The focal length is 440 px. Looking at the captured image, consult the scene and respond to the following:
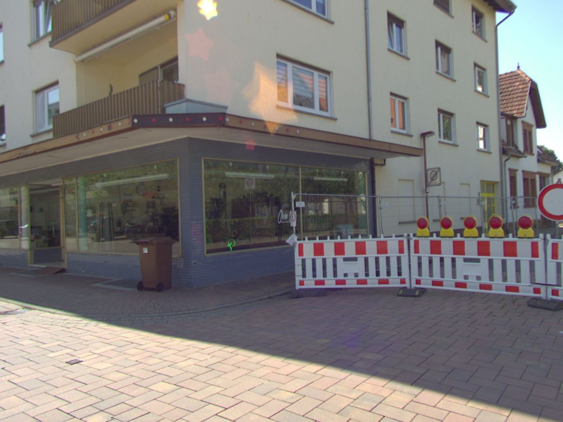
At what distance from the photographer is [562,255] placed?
6.63m

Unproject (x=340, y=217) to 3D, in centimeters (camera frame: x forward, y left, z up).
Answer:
(1431, -195, -21)

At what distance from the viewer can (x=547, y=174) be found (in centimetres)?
3003

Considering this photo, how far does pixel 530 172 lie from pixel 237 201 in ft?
67.4

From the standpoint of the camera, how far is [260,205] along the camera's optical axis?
49.6ft

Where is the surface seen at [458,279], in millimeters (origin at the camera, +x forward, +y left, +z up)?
(9775, -3943, -1486)

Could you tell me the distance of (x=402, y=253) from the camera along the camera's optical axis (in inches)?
321

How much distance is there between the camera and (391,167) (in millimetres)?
15150

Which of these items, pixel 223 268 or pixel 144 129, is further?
pixel 223 268

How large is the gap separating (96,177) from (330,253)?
848cm

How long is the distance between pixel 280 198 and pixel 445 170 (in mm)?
7061

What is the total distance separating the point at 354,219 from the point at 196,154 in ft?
21.9

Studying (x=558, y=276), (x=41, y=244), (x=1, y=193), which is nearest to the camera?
(x=558, y=276)

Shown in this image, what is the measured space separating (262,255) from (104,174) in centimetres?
479

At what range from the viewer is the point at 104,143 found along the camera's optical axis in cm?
979

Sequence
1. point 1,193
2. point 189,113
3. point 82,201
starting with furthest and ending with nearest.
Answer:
point 1,193 → point 82,201 → point 189,113

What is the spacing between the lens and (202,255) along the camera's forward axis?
9.33 m

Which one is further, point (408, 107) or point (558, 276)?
point (408, 107)

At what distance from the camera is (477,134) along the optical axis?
21.5 metres

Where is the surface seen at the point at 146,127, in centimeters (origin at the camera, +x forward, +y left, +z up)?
(812, 253, 151)

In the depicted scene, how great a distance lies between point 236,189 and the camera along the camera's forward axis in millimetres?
16107

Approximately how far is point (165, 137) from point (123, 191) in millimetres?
7846

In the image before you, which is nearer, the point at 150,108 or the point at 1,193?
the point at 150,108
